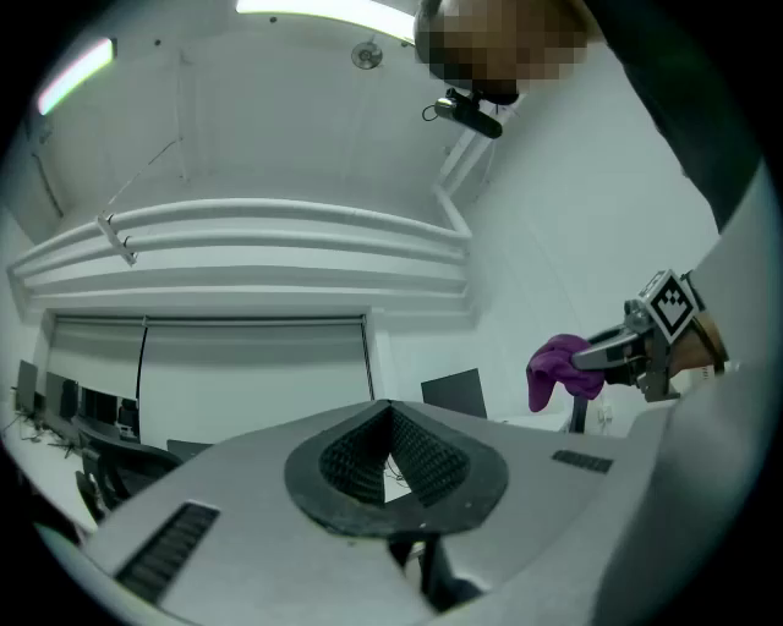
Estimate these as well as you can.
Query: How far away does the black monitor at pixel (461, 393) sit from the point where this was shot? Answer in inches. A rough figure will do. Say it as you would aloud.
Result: forty-three inches
